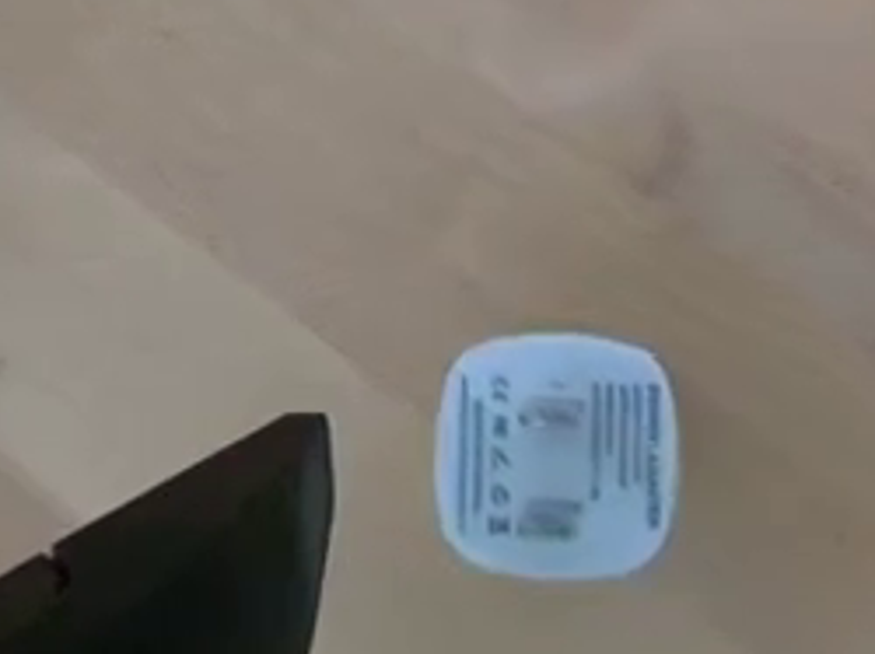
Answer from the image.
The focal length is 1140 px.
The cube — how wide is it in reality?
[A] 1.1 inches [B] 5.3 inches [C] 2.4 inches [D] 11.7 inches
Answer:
[A] 1.1 inches
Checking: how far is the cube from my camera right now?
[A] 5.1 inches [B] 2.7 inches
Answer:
[A] 5.1 inches
